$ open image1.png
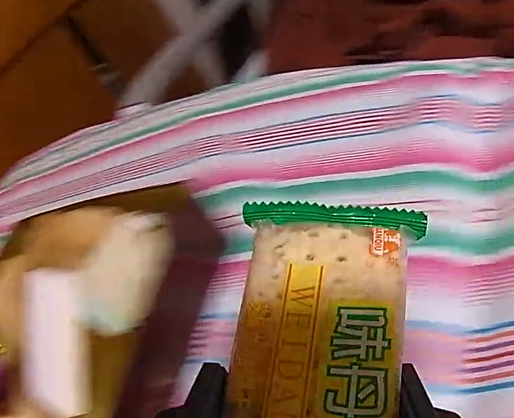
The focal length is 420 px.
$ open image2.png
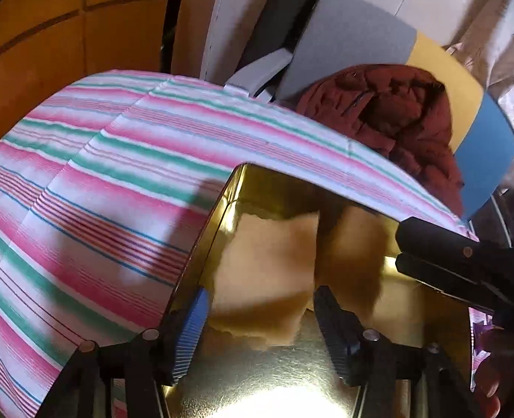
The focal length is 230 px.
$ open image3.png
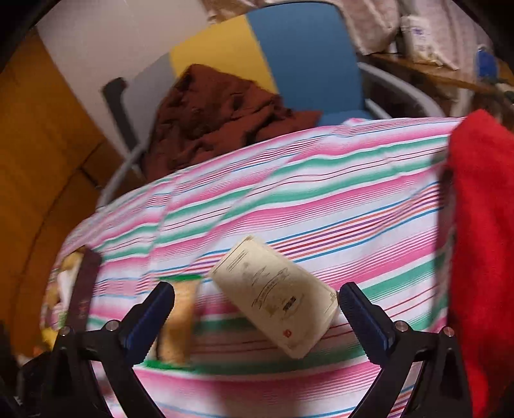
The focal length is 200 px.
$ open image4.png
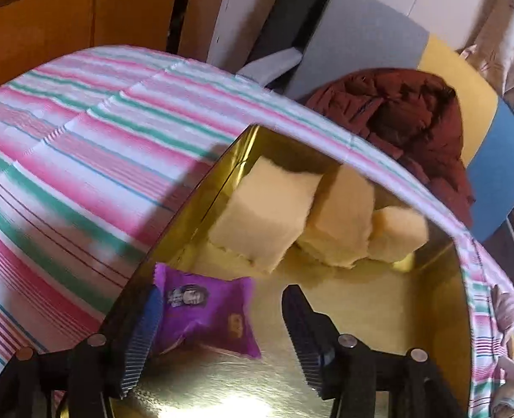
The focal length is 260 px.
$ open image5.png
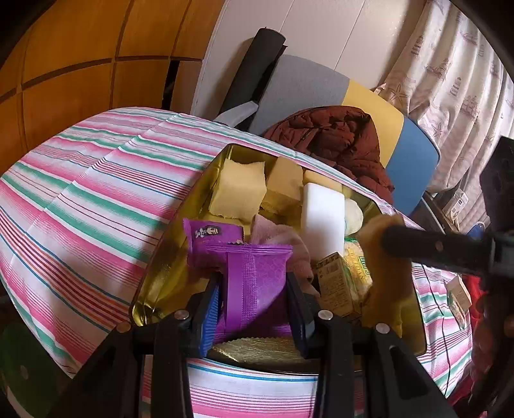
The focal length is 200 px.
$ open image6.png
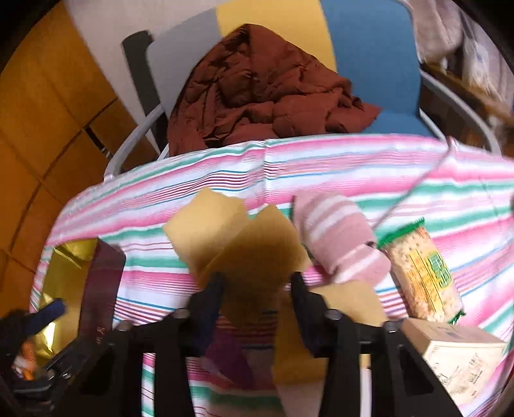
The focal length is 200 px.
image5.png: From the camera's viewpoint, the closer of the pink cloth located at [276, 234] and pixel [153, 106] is the pink cloth located at [276, 234].
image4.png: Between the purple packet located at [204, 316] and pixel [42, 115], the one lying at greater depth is pixel [42, 115].
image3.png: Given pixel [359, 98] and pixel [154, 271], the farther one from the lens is pixel [359, 98].
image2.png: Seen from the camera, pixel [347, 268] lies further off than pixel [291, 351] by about 2 inches.
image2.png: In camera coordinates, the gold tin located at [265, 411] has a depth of 5 inches.
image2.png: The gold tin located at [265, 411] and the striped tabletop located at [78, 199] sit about 10 inches from each other.
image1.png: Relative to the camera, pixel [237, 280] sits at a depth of 10 inches.
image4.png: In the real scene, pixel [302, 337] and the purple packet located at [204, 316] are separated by 2 inches, point to point.
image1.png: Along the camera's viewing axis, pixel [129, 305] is 11 inches out.
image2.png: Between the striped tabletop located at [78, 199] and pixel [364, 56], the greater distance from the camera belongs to pixel [364, 56].
